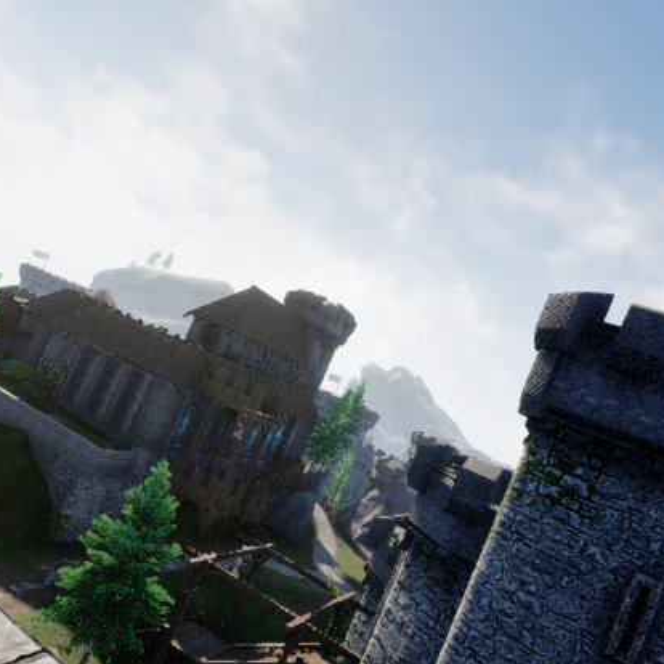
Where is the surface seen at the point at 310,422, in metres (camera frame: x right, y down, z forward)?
(-2.46, 11.68, 63.49)

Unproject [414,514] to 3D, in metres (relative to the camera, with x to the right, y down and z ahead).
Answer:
(3.58, 7.88, 21.02)

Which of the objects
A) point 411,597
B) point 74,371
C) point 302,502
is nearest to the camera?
point 411,597

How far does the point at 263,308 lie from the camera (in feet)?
190

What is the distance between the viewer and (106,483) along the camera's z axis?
37774 millimetres

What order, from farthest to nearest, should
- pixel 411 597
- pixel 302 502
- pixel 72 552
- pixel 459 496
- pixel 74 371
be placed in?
1. pixel 302 502
2. pixel 74 371
3. pixel 72 552
4. pixel 411 597
5. pixel 459 496

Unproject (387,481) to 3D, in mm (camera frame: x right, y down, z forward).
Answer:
(8705, 23426, 76354)

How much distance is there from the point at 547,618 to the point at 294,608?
1287 inches

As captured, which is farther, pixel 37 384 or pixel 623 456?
pixel 37 384

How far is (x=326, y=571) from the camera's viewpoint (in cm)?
5358

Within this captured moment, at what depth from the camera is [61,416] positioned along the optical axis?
42.9m

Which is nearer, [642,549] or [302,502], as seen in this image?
[642,549]

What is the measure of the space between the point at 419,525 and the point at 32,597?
23.1 metres

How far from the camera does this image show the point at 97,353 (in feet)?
150

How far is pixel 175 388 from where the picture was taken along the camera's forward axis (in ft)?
141

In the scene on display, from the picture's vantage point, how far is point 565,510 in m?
13.8

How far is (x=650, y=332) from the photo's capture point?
13.4 meters

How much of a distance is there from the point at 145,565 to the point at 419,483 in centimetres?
1287

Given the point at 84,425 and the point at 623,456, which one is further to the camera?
the point at 84,425

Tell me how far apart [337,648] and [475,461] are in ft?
35.9

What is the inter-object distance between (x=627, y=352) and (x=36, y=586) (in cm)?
3336

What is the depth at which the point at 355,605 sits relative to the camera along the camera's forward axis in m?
27.5

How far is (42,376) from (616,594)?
49.3 metres
